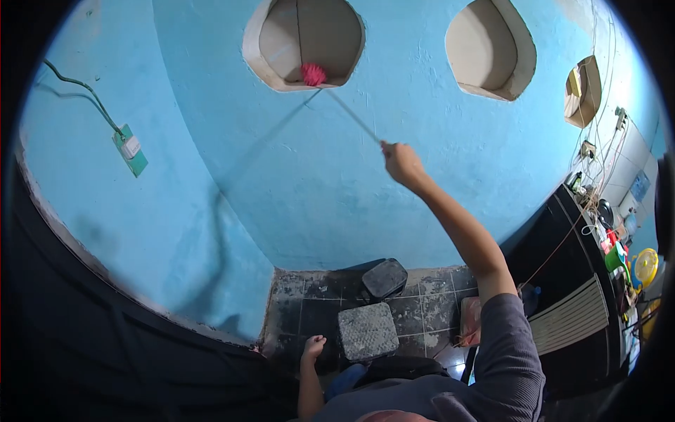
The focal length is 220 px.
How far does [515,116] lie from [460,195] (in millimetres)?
500

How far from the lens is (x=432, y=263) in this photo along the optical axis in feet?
4.96

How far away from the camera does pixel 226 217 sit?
1.06 m

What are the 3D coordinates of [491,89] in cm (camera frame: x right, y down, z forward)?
(64.9, -50.8, 67.4)

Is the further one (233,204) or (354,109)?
(233,204)

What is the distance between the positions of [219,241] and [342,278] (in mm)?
970

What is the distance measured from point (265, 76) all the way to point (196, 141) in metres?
0.45

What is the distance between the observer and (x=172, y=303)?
57.2cm

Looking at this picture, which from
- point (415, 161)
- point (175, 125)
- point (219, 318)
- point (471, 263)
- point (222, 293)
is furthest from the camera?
point (222, 293)

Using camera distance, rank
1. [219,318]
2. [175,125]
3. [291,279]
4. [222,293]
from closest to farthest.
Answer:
[175,125] → [219,318] → [222,293] → [291,279]

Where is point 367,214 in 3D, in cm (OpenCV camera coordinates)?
(13.3, 4.4, 113.3)

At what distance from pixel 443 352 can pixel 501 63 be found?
1.70m

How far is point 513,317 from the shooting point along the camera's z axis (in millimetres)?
203

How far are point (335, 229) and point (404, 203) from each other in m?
0.42

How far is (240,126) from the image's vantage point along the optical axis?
29.82 inches

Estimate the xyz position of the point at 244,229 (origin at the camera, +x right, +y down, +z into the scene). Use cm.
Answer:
(-60.6, 14.5, 123.8)

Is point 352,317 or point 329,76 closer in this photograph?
point 329,76

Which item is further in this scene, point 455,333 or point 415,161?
point 455,333

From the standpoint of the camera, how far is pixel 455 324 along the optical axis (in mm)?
1259

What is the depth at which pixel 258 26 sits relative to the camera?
54.3 cm

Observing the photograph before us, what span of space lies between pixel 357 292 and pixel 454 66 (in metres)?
1.52

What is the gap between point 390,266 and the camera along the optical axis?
133.1cm

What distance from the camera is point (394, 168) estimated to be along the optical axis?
423 millimetres
